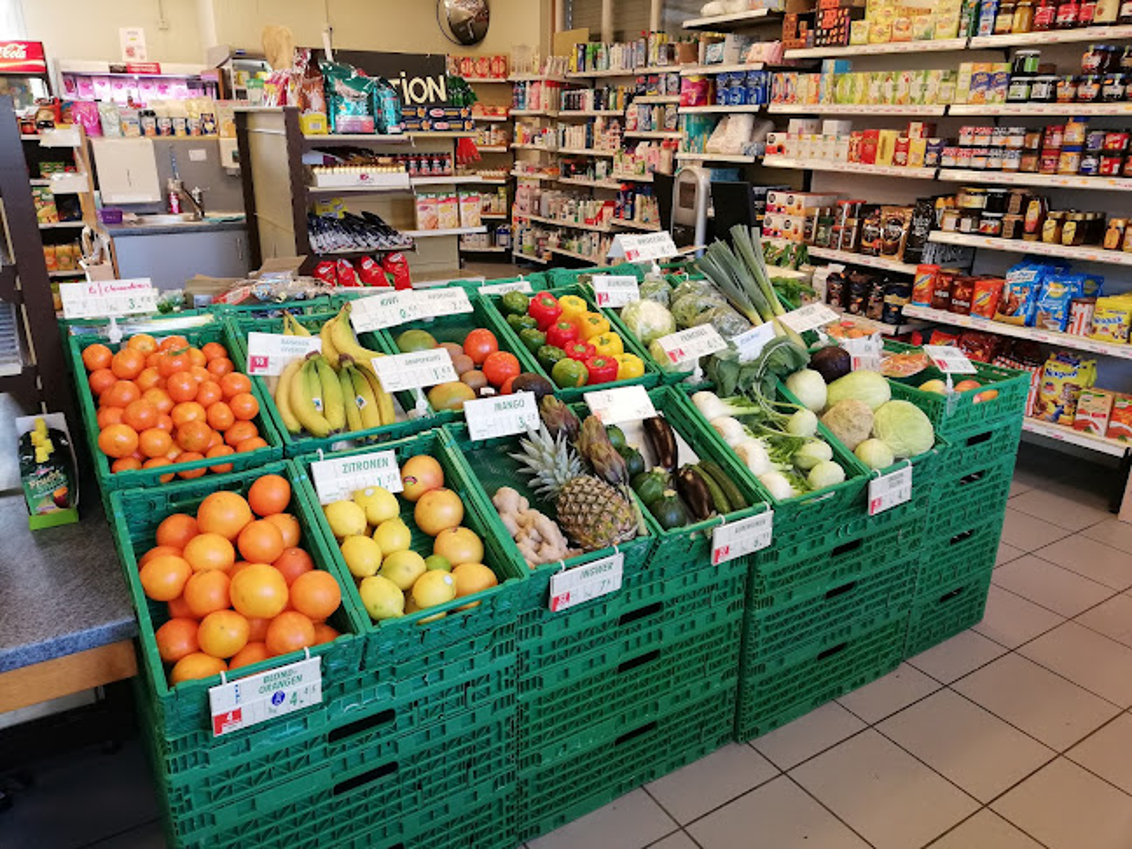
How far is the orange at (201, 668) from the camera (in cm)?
160.8
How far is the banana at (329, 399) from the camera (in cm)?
223.4
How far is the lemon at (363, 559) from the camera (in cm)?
185.9
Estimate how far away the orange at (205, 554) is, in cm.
175.0
